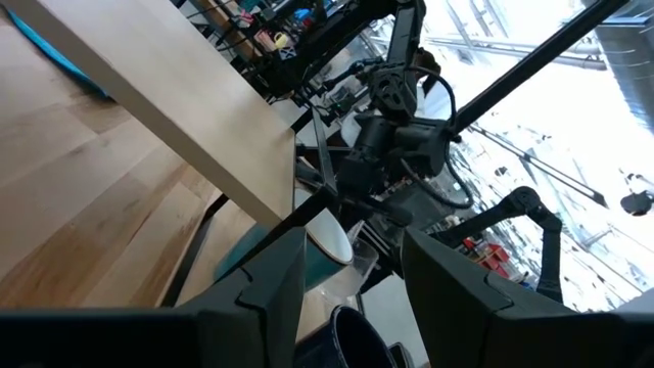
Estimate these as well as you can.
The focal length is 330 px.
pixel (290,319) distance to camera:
8 centimetres
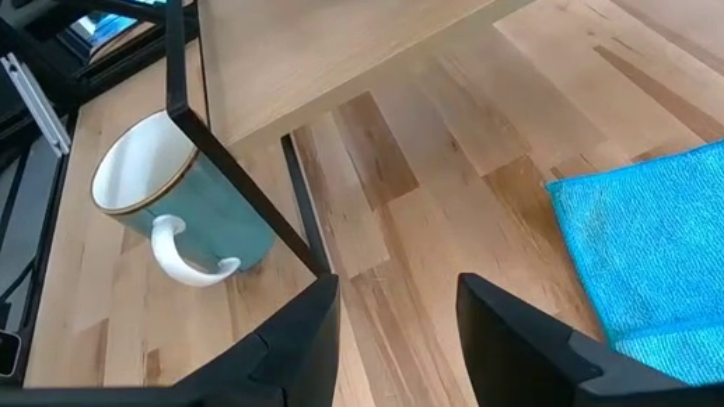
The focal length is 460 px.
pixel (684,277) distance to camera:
25 centimetres
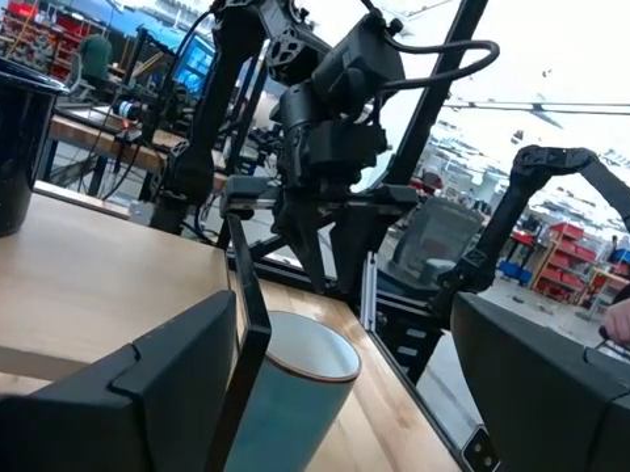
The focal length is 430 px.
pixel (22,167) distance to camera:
23 centimetres
